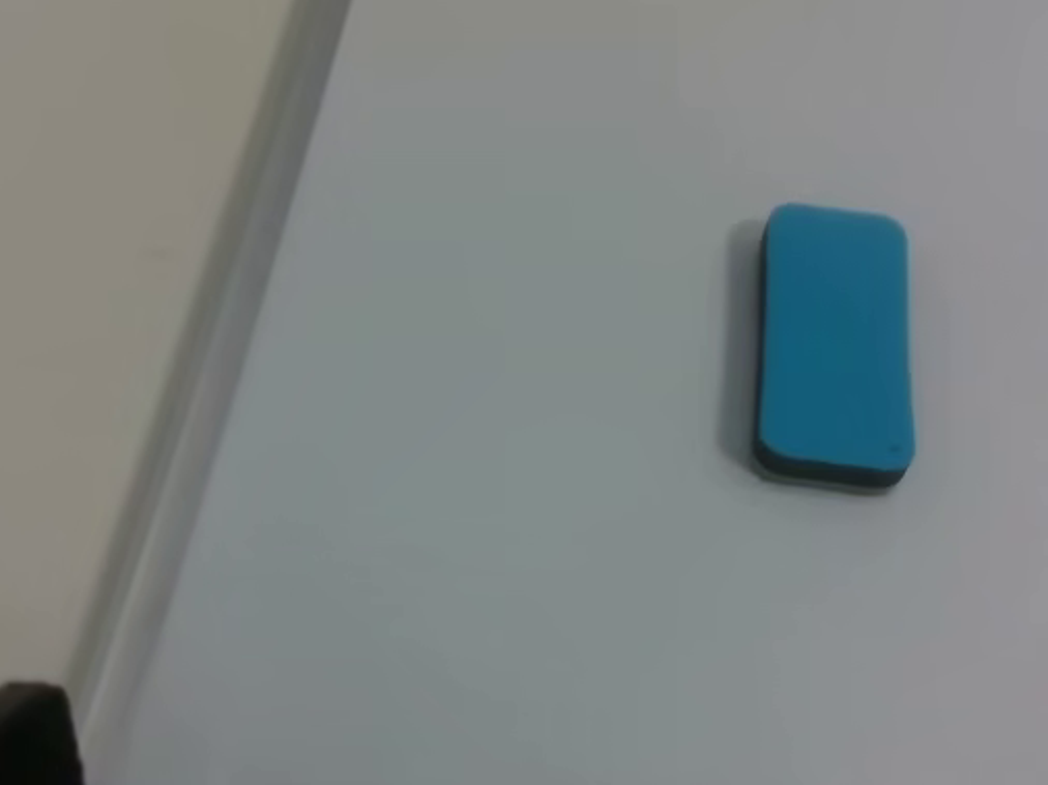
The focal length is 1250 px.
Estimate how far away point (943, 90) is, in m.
0.51
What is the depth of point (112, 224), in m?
0.45
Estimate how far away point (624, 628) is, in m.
0.37
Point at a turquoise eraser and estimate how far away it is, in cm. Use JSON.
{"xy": [833, 421], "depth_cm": 40.5}
